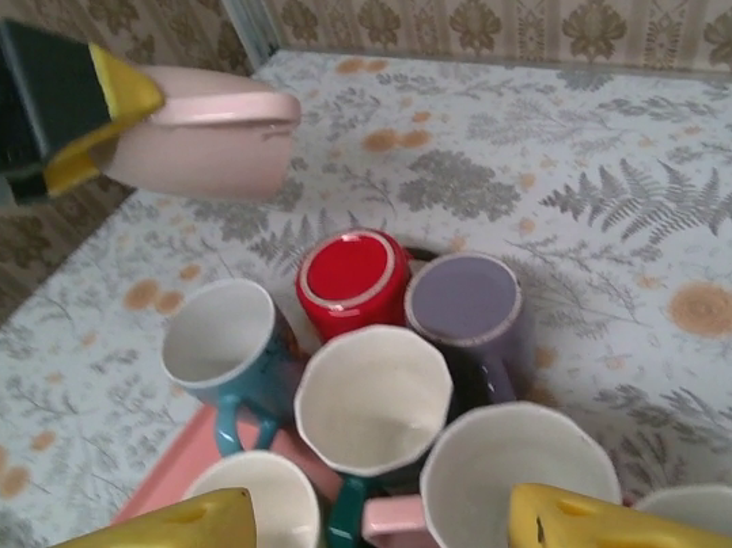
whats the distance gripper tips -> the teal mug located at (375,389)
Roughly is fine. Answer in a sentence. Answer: The teal mug located at (375,389) lies roughly 214 mm from the fingertips.
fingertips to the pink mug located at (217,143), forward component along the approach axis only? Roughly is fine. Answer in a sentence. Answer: Looking down the gripper's axis, the fingertips are behind the pink mug located at (217,143) by 239 mm.
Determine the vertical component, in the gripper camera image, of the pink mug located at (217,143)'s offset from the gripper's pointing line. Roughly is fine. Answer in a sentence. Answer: According to the wrist camera, the pink mug located at (217,143) sits relative to the claw's center line at 31 mm up.
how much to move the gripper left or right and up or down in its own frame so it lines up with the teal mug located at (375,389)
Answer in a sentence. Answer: To center the teal mug located at (375,389) on the tool axis, the gripper moves 1 mm right and 100 mm down.
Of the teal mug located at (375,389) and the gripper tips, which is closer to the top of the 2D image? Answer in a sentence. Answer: The teal mug located at (375,389) is nearer the top of the 2D image than the gripper tips.
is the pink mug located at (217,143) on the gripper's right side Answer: No
